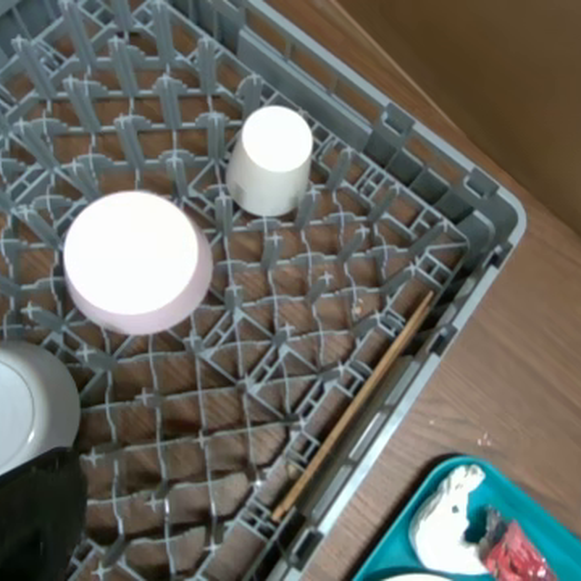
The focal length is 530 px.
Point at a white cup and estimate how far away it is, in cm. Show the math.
Position in the image: (270, 160)
Opposite edges: (231, 157), (308, 165)
Apparent span = sqrt((308 - 231)**2 + (165 - 157)**2) = 77 px
Actual span ~ 6.5 cm
Depth = focal length * actual span / apparent span = 530 * 6.5 / 77 = 44.7 cm
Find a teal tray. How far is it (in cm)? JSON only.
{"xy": [572, 551], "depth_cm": 50.8}
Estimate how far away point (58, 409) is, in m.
0.377
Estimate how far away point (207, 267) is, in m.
0.436
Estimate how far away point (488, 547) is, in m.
0.465
